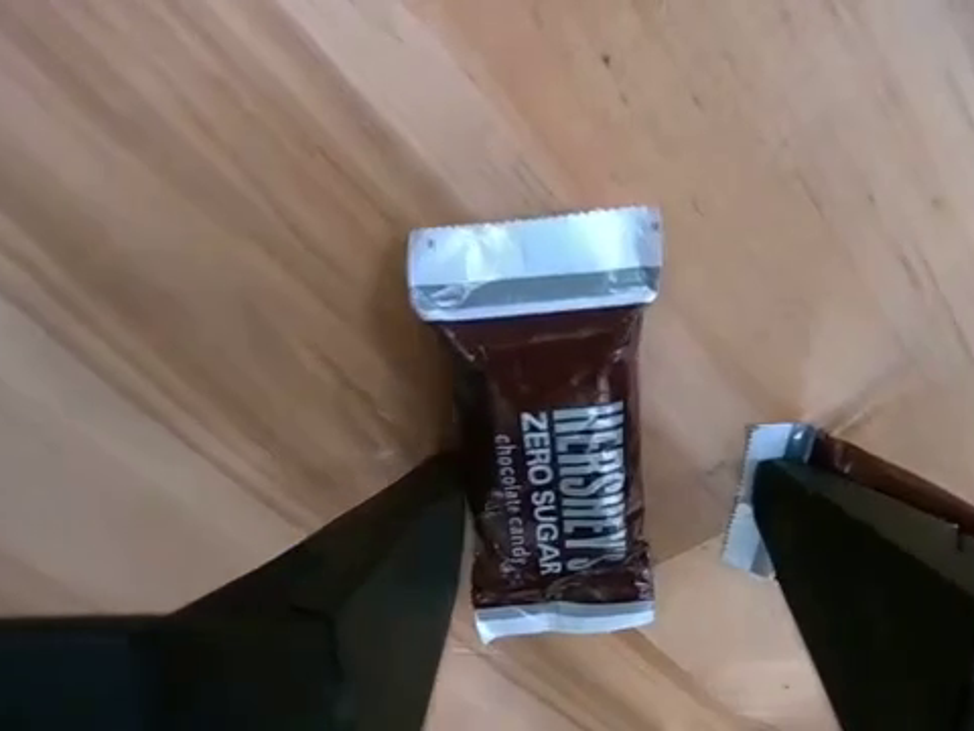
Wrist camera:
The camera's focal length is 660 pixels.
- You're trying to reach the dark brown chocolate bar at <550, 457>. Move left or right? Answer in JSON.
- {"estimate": "left"}
